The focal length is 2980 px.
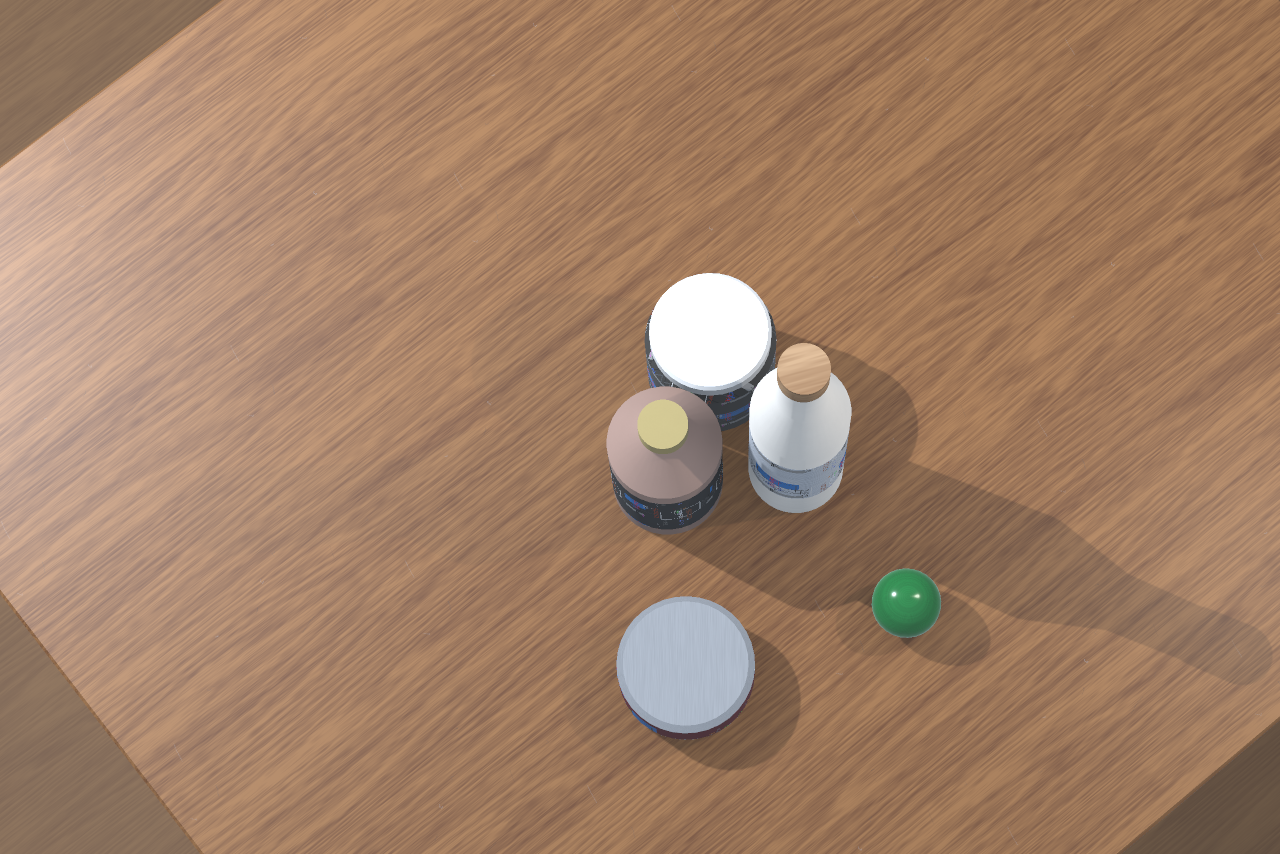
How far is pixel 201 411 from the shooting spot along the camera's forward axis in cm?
190.8

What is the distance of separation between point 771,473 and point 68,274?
48.7 cm

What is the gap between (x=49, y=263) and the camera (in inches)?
76.23

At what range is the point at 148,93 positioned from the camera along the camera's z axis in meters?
1.964

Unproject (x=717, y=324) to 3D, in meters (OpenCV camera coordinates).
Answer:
(0.047, -0.062, 1.812)

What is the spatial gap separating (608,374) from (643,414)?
15.9 cm

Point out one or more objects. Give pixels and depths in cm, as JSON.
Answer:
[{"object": "can", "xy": [686, 667], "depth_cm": 182.2}, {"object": "ball", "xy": [906, 603], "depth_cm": 182.0}]

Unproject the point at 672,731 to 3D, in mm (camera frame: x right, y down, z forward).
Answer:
(20, 186, 1816)

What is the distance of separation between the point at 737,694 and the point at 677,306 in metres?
0.239

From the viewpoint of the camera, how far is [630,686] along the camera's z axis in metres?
1.820

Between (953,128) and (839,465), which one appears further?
(953,128)

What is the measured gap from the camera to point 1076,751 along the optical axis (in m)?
1.837

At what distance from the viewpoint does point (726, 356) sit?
5.927 feet

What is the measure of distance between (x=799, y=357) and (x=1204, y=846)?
948 mm

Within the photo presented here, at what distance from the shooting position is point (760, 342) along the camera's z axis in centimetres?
180.8

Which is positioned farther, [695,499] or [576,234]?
[576,234]

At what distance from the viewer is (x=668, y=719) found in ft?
5.951
